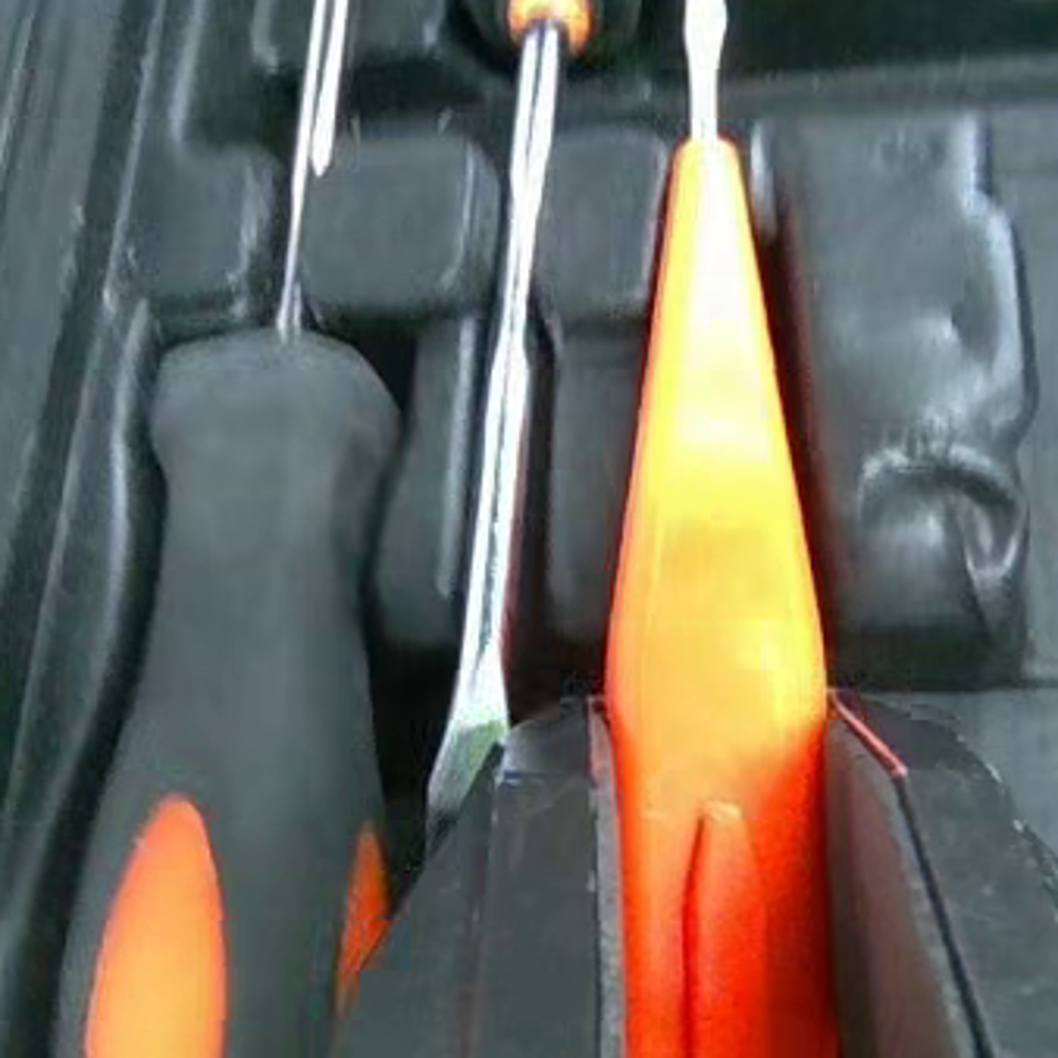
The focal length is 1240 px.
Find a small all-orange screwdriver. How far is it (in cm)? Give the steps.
Pixel: (712, 640)
Edges: (605, 686), (827, 680)
Size in the image = √((827 − 605)² + (686 − 680)²) = 222 px
Actual size ≈ 1.7 cm
Distance = focal length × actual size ÷ size in the image = 1240 × 1.7 ÷ 222 = 9.5 cm
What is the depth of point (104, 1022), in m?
0.091
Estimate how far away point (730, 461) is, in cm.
9.6
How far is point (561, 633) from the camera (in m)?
0.105
